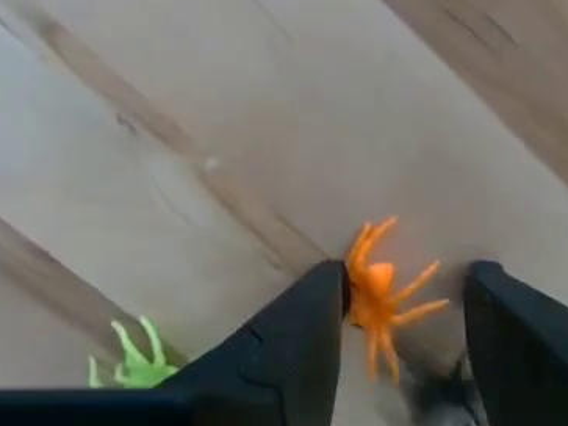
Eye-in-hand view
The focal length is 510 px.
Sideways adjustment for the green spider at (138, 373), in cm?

Probably 6.0 cm to the left.

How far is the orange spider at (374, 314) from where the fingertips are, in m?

0.010 m in a straight line.

